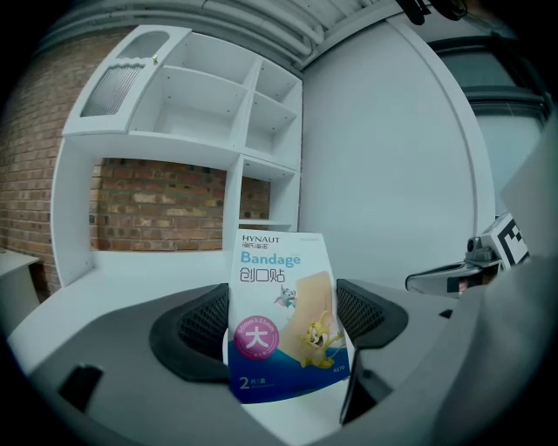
**Question:** how far between the blue-and-white bandage packet located at [282, 305] and point [281, 154]
A) 1592 millimeters
B) 758 millimeters
**Answer:** B) 758 millimeters

**Question:** What distance separates the blue-and-white bandage packet located at [282, 305] from the camera?
A) 319 millimeters
B) 155 millimeters
C) 76 millimeters
D) 656 millimeters
**Answer:** C) 76 millimeters

**Question:** Kindly provide the distance between point [388, 230] and point [295, 188].
A) 499 millimeters
B) 273 millimeters
**Answer:** A) 499 millimeters

**Question:** Say which is more distant from the camera: point [247, 104] or point [369, 241].
A) point [369, 241]
B) point [247, 104]
**Answer:** A) point [369, 241]

**Question:** depth from camera for point [388, 230]
A) 533 millimeters
B) 235 millimeters
C) 354 millimeters
**Answer:** A) 533 millimeters

**Question:** which one is more distant point [323, 280] or point [295, 188]
A) point [295, 188]
B) point [323, 280]
**Answer:** A) point [295, 188]

**Question:** Distance from camera to point [204, 117]: does it exceed 280 millimeters?
A) Yes
B) No
**Answer:** A) Yes

**Question:** More than 300 millimeters between the camera and point [281, 154]?
A) No
B) Yes
**Answer:** B) Yes

